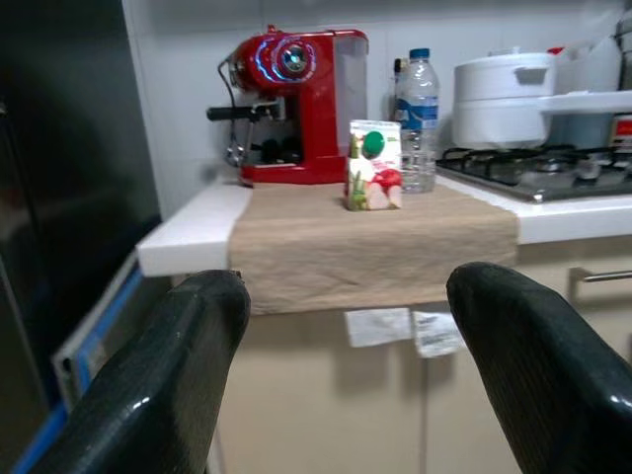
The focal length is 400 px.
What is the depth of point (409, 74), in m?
0.587
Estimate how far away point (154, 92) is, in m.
0.889
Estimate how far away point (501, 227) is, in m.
0.450
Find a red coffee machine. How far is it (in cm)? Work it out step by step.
Position in the image: (306, 76)
Edge pixels: (284, 182), (288, 33)
Apparent size = sqrt((288 - 284)^2 + (182 - 33)^2) = 149 px
Actual size ≈ 26.3 cm
Distance = focal length * actual size / apparent size = 400 * 26.3 / 149 = 70.6 cm
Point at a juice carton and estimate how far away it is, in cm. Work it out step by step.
Position in the image: (373, 162)
Edge pixels: (347, 165), (400, 165)
Apparent size = 400 - 347 = 53 px
Actual size ≈ 6.8 cm
Distance = focal length * actual size / apparent size = 400 * 6.8 / 53 = 51.3 cm
